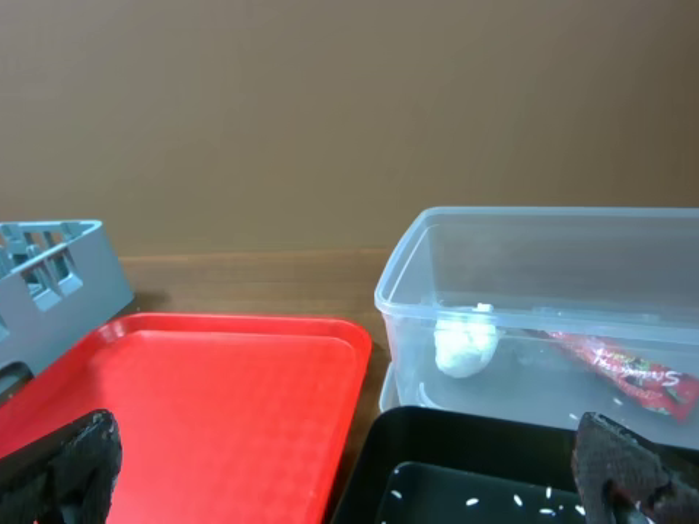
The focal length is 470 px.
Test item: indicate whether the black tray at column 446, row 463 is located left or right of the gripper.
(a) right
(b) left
(a) right
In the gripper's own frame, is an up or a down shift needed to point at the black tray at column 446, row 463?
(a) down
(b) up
(a) down
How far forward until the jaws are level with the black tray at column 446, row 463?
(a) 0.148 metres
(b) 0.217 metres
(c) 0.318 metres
(a) 0.148 metres
